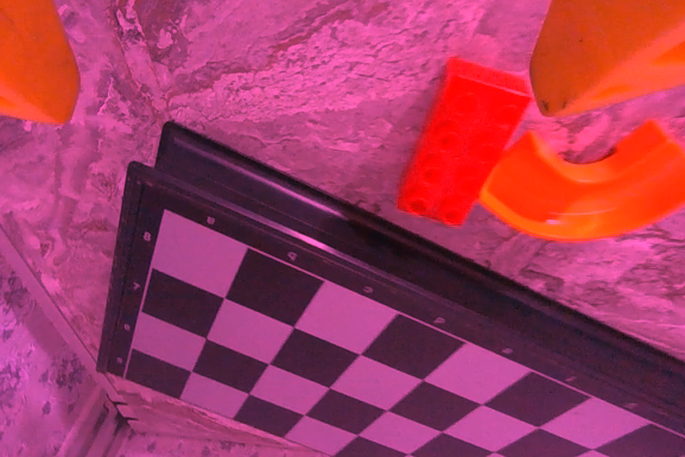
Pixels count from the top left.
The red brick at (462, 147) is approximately 3.2 centimetres in width.
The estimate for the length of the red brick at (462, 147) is 6.4 centimetres.
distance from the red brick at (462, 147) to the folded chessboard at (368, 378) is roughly 14.0 centimetres
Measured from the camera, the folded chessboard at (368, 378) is 26.6 centimetres away.
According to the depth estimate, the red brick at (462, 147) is 18.6 centimetres from the camera.
